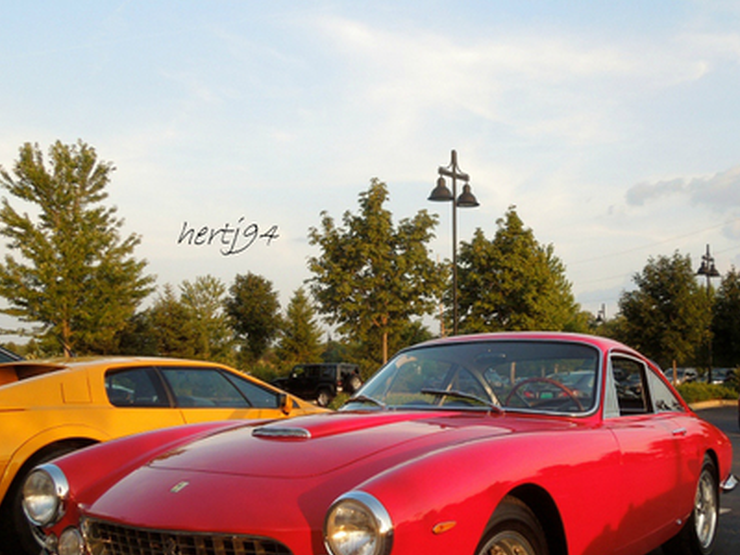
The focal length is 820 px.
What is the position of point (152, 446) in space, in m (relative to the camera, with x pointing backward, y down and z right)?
(-4.10, 0.83, -1.06)

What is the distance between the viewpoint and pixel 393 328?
26994 mm

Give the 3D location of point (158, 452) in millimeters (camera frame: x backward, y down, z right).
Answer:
(-3927, 825, -993)

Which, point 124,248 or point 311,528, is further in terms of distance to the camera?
point 124,248

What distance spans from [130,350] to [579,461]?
144 feet

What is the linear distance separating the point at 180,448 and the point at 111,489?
1.43 feet

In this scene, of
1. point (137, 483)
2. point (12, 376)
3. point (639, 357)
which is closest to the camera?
point (137, 483)

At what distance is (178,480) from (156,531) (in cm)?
29

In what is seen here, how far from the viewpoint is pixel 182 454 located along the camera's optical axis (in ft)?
12.2

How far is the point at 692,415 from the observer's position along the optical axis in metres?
5.67

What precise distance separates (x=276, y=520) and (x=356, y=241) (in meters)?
24.4

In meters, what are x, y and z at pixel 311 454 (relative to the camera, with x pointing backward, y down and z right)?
(-3.35, 0.72, -0.23)

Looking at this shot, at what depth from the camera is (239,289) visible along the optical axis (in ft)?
194

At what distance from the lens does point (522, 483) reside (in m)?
3.23

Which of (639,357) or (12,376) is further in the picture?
(12,376)

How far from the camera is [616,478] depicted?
12.9ft

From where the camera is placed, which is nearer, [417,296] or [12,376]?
[12,376]

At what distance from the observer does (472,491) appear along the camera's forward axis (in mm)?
2982

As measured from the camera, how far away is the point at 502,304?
3199cm

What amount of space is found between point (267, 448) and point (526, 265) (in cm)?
2929

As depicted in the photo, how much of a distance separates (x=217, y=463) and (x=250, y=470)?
0.74ft

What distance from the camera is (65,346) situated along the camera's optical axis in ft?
94.9

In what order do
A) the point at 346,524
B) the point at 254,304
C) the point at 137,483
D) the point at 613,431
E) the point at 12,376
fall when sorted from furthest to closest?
the point at 254,304 → the point at 12,376 → the point at 613,431 → the point at 137,483 → the point at 346,524
